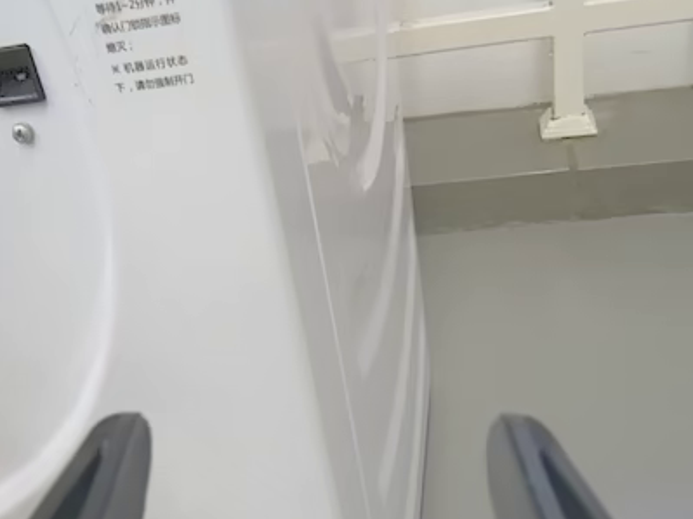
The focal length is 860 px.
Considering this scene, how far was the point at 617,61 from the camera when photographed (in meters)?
1.18

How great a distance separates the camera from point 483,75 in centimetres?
116.5

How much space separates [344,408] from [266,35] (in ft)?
0.58

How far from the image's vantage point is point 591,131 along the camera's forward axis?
1123 millimetres

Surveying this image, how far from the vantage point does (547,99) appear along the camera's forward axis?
3.890 feet

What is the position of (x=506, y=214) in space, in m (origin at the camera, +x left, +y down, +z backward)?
(-0.200, -0.054, -1.099)

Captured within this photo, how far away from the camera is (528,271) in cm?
102.1

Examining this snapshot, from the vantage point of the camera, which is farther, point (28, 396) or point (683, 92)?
point (683, 92)

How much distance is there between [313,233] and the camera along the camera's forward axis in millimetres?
354

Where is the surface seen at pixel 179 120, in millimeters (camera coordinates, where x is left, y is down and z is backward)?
(58, -47, -294)

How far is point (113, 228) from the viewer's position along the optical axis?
12.64 inches

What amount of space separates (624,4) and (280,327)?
2.899 feet

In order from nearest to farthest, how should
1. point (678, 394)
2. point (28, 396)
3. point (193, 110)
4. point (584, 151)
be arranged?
1. point (193, 110)
2. point (28, 396)
3. point (678, 394)
4. point (584, 151)

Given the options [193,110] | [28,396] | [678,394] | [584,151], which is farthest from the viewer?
[584,151]

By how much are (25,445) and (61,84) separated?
0.627ft

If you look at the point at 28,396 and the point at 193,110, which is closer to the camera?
the point at 193,110

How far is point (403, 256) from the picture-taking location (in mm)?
667

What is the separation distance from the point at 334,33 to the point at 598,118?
829mm

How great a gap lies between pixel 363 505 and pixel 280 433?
0.09 m

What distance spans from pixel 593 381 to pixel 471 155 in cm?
40.3

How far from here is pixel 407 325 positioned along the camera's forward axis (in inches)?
26.15

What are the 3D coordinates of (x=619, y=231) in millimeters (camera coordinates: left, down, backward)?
(-336, -32, -1082)
